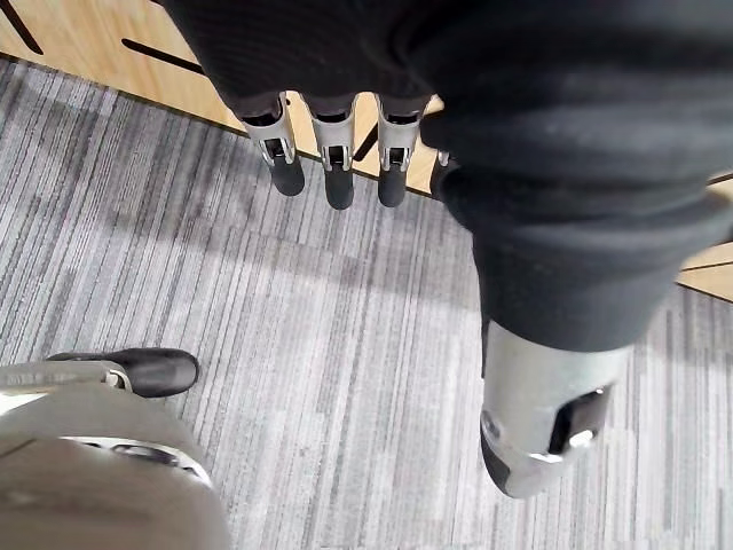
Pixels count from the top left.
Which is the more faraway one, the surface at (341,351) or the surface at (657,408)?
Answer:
the surface at (657,408)
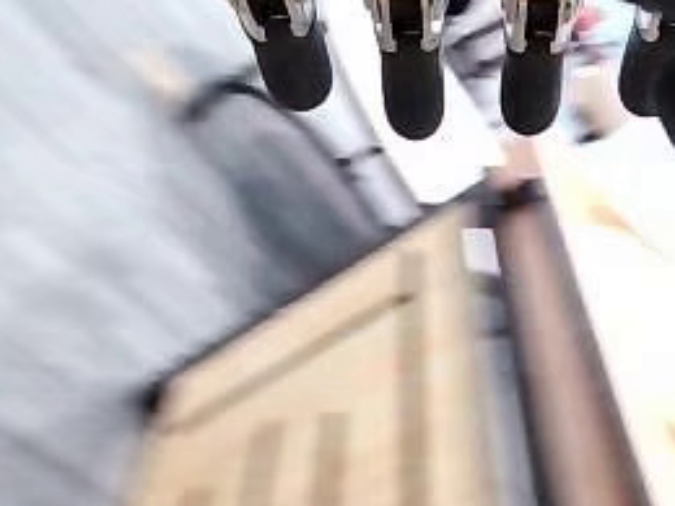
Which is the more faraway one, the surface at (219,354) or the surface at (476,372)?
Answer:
the surface at (219,354)
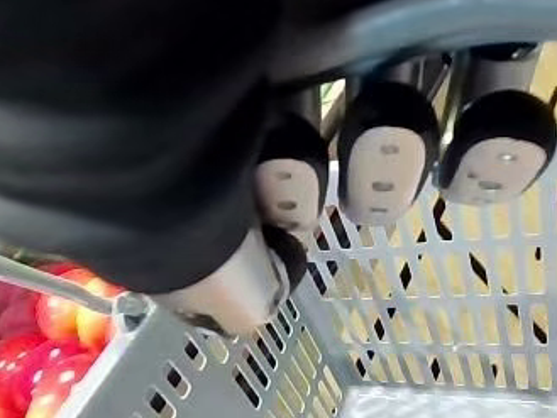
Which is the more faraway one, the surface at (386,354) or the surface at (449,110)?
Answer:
the surface at (386,354)
